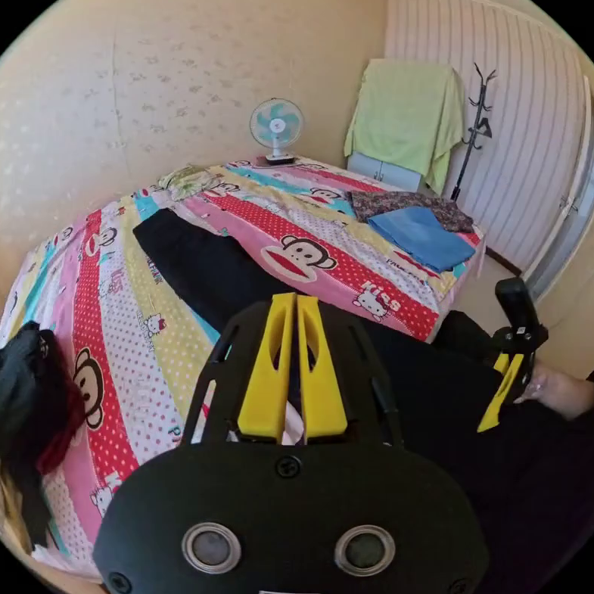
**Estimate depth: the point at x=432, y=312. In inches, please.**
19.2

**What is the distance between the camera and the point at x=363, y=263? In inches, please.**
24.3

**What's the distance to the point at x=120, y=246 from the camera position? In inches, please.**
27.2

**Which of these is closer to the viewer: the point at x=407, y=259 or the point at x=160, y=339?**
point at x=160, y=339

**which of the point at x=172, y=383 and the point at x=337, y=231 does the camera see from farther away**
point at x=337, y=231

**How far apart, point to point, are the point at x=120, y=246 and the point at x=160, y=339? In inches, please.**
23.2

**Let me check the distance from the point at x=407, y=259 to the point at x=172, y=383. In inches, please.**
28.9

